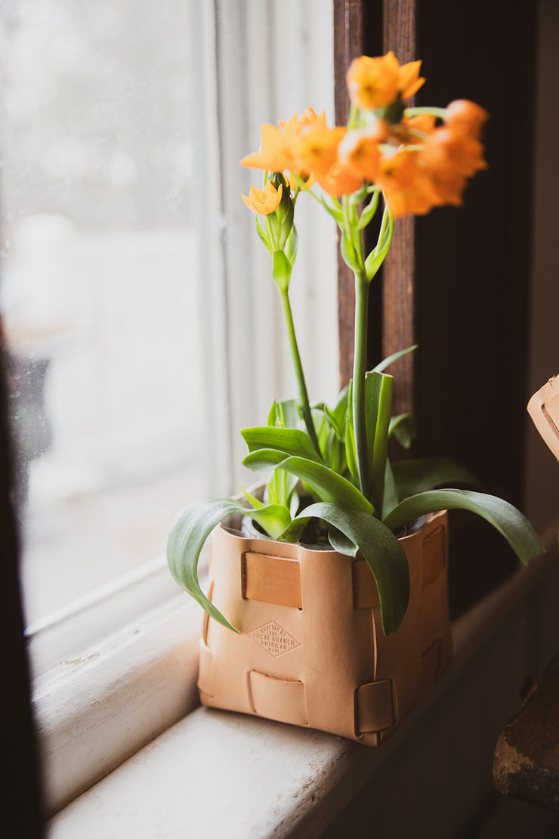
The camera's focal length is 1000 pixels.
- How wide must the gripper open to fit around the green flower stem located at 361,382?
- 6mm
